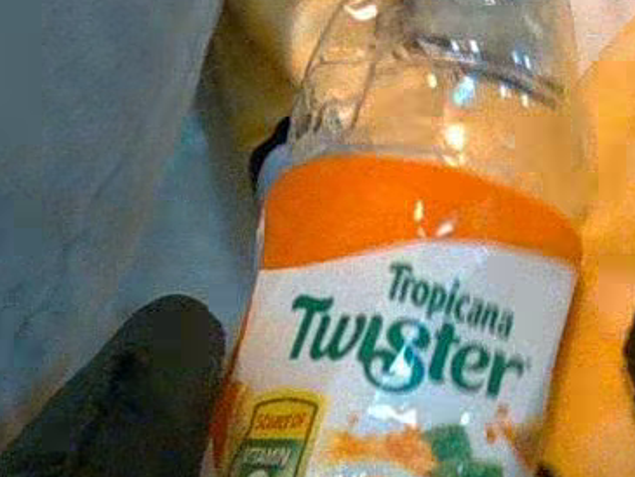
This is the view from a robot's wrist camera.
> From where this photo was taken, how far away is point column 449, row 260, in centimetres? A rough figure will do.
Looks like 9cm.
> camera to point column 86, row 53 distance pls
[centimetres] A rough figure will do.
Depth: 12cm.
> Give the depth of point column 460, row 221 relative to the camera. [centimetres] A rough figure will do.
Approximately 9cm.
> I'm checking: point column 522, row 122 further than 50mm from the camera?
yes
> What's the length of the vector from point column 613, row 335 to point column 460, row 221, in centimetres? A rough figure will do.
Close to 3cm.
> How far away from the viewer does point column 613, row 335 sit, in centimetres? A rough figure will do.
Its depth is about 10cm.
